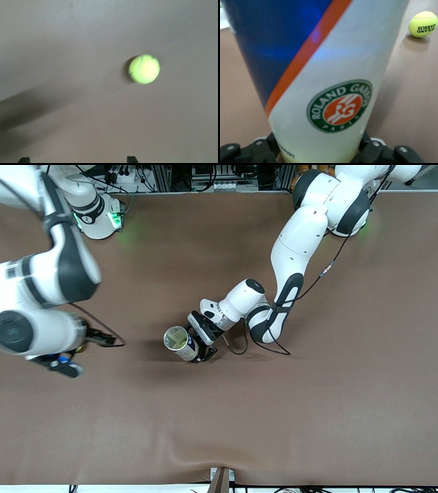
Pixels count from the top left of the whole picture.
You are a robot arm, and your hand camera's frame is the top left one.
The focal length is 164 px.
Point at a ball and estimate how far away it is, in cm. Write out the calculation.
Pixel: (144, 68)
Opposite edges: (134, 81), (153, 57)
Size in pixels = √((153 - 134)² + (81 - 57)²) = 31 px
Real size ≈ 6.9 cm
Distance from the camera = focal length × real size / size in pixels = 164 × 6.9 / 31 = 36.5 cm
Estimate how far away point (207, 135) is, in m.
0.576
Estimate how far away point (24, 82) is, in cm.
38.1
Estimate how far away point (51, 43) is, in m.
0.360
